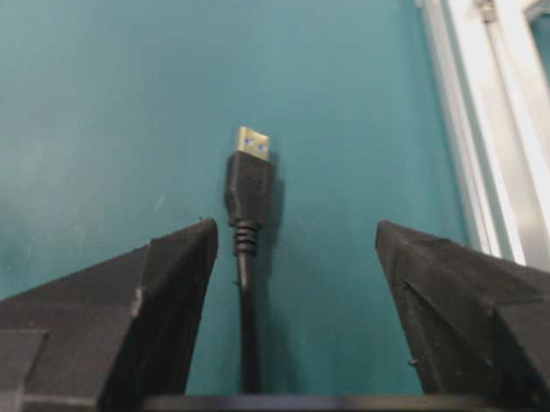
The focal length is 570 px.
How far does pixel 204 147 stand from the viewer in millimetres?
202

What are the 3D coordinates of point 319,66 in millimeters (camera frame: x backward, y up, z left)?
(-234, 57, -18)

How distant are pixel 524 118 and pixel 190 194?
0.387 ft

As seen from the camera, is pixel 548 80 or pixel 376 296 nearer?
pixel 376 296

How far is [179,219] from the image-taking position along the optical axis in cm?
18.5

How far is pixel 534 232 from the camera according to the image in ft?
0.575

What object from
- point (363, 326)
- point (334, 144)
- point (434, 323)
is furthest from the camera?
point (334, 144)

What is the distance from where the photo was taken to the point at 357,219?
7.79 inches

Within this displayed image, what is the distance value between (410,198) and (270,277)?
5.9 centimetres

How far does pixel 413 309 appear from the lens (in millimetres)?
130

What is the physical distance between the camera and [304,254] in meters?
0.189

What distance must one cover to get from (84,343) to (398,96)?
181 mm

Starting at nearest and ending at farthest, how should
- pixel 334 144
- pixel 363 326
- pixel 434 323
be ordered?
pixel 434 323, pixel 363 326, pixel 334 144

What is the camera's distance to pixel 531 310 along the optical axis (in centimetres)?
8.3

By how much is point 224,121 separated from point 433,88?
85 mm

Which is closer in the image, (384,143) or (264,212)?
(264,212)

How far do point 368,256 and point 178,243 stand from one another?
9.2 centimetres

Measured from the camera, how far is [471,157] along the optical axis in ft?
0.654

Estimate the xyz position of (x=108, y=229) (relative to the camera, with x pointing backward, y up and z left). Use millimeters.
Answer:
(-182, -8, 53)

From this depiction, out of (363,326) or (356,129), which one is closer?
(363,326)

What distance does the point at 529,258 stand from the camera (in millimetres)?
169

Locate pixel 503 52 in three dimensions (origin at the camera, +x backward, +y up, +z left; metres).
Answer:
(-0.211, 0.056, -0.084)

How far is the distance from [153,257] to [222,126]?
0.363 feet
